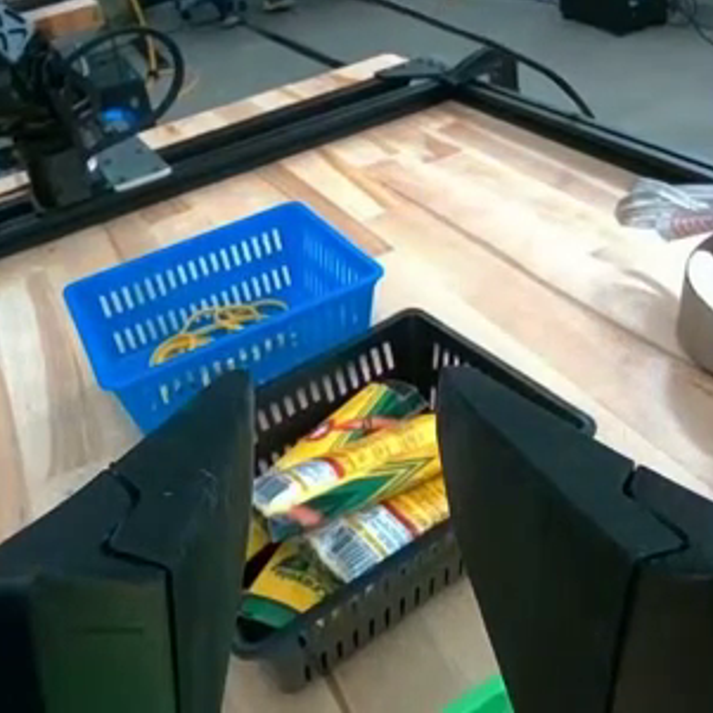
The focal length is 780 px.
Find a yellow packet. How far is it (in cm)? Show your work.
Position in the image: (294, 583)
Opposite edges: (249, 617), (315, 560)
Size in pixels = sqrt((315 - 249)**2 + (617 - 560)**2) = 87 px
Real size ~ 3.2 cm
Depth = focal length * real size / size in pixels = 780 * 3.2 / 87 = 28.7 cm
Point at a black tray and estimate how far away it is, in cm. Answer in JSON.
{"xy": [410, 347], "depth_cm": 36.7}
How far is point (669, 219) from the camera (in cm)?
42.4
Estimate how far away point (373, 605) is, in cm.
27.0
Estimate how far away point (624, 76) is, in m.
2.81
